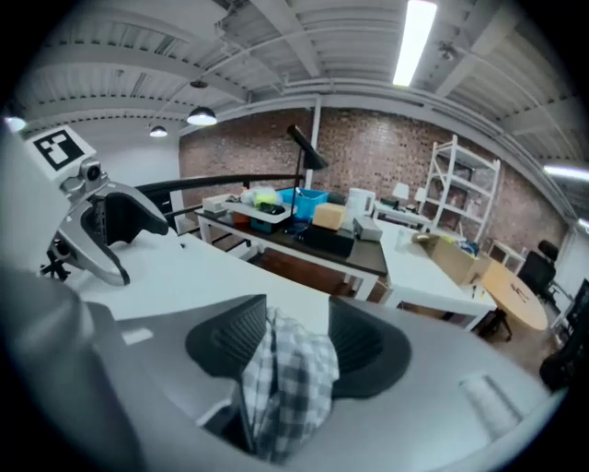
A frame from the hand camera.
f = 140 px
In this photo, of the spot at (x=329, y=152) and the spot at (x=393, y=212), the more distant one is the spot at (x=329, y=152).
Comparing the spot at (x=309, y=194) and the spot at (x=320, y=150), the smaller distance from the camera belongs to the spot at (x=309, y=194).
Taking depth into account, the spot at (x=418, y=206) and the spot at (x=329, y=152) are 1.8 m apart.
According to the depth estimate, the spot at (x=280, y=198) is 0.8 m from the camera.
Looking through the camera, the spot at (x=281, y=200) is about 0.8 m away.
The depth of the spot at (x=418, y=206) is 1.8 m.
